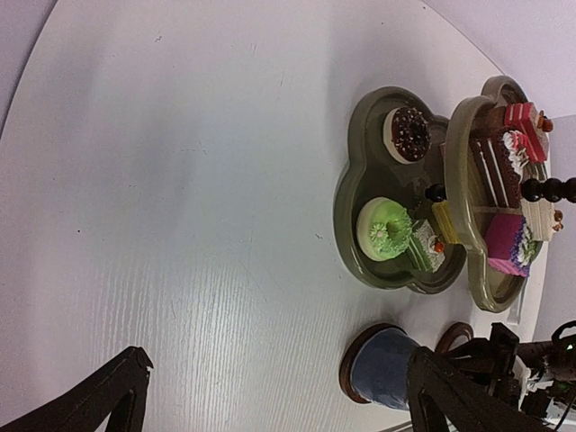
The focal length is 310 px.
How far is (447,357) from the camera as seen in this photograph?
324 mm

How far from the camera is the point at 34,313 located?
197mm

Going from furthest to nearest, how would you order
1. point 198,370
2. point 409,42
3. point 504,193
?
point 409,42
point 198,370
point 504,193

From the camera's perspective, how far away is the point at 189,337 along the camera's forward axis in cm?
25.5

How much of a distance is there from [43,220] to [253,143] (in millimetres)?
203

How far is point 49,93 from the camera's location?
0.205 metres

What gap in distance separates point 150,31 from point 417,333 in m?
0.486

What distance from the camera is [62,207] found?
0.213 metres

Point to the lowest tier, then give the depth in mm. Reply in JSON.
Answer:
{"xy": [352, 193], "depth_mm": 310}

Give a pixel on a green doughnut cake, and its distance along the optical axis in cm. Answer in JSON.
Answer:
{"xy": [387, 229], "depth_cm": 32.2}

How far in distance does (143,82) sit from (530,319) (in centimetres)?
93.8

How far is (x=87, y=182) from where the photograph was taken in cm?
22.2

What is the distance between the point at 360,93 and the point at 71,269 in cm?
35.4

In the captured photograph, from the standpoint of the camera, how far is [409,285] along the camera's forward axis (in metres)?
0.354

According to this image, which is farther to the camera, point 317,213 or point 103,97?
point 317,213

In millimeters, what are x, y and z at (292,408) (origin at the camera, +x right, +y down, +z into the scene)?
(15, 221, 296)

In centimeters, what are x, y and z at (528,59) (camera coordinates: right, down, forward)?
(55.7, -33.7, 46.8)

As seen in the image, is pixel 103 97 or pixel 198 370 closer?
pixel 103 97

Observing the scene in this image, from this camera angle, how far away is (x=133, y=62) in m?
0.237
